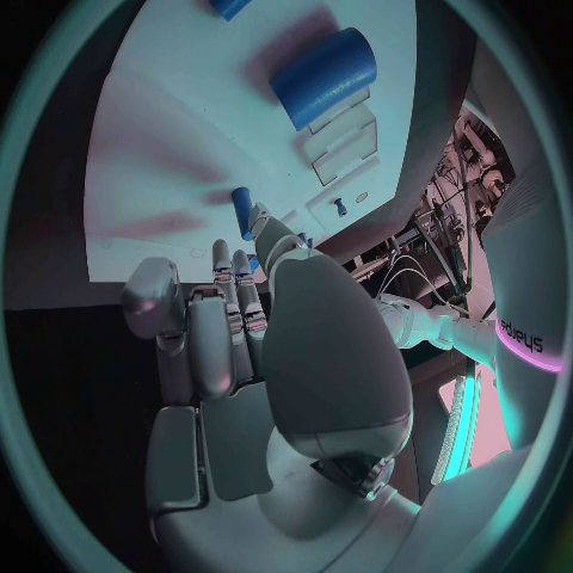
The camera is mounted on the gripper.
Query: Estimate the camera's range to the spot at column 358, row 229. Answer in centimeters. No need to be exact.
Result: 38 centimeters
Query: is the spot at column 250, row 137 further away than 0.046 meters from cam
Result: yes
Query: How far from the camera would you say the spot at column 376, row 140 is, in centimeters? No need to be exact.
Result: 11 centimeters
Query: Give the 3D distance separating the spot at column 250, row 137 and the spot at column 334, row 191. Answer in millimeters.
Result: 133 millimeters
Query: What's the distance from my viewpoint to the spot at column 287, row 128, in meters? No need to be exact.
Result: 0.10 meters
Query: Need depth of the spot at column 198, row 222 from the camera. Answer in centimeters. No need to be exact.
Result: 16 centimeters
